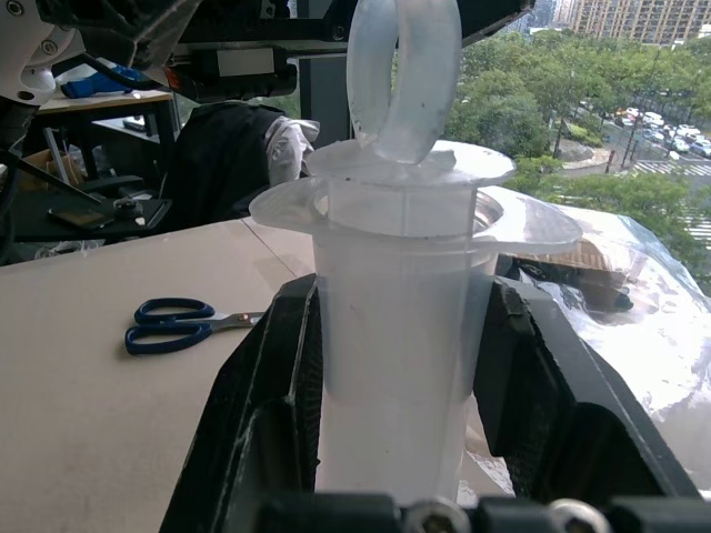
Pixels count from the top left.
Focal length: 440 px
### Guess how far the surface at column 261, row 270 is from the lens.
Approximately 476 millimeters.

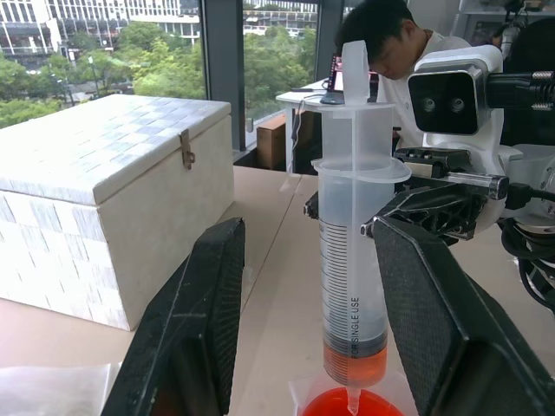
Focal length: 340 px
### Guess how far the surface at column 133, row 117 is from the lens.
Approximately 460 millimeters.

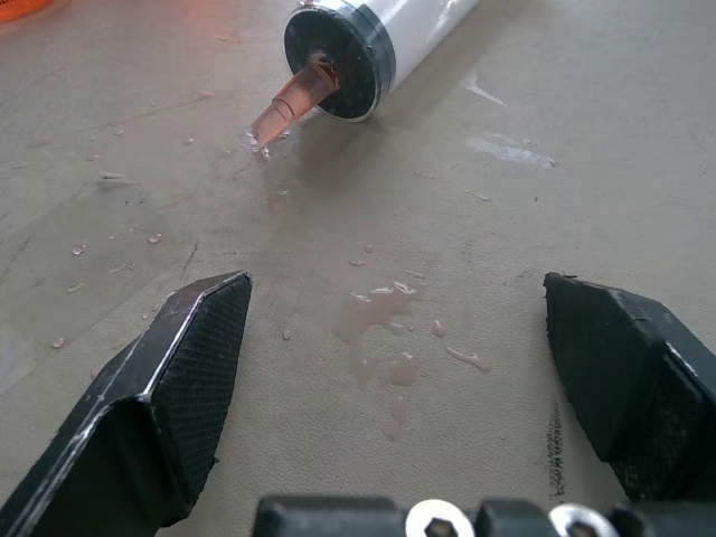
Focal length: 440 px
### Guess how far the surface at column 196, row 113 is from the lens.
Approximately 145 millimeters.

